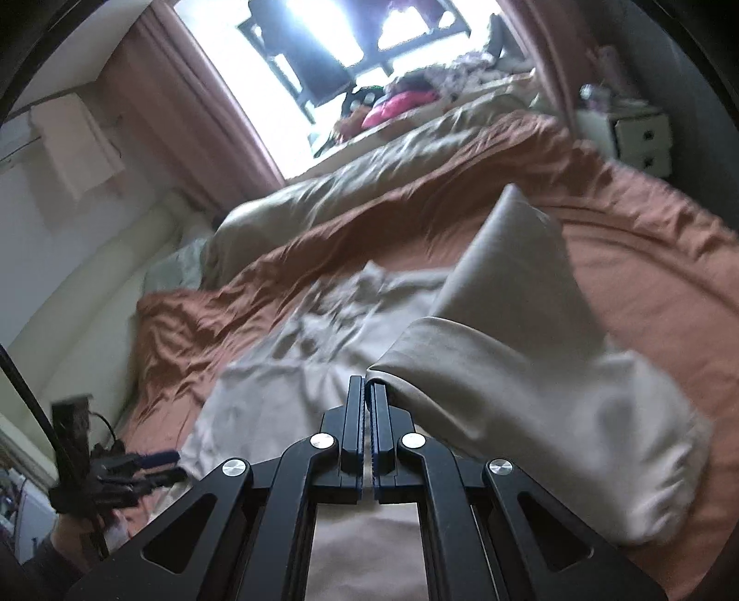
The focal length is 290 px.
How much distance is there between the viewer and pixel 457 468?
6.7cm

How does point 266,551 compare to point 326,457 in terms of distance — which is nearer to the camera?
point 266,551

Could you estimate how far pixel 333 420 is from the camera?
3.75 inches

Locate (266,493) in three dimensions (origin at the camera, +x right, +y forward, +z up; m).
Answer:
(-0.027, 0.063, -0.049)

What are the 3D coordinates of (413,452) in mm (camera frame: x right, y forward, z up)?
(13, 75, -40)

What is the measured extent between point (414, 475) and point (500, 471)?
0.024 m

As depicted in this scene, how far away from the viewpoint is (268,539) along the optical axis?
43 mm

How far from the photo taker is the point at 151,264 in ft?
3.618

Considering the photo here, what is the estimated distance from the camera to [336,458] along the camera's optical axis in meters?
0.078

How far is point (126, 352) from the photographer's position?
0.814 meters

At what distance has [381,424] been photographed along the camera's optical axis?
93 millimetres

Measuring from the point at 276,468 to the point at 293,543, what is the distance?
0.026 metres

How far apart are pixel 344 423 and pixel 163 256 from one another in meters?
1.523

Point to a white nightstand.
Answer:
[642,138]

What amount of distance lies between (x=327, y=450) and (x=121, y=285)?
139.1 centimetres

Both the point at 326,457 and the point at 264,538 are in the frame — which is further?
the point at 326,457

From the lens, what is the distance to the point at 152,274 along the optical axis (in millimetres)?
1030
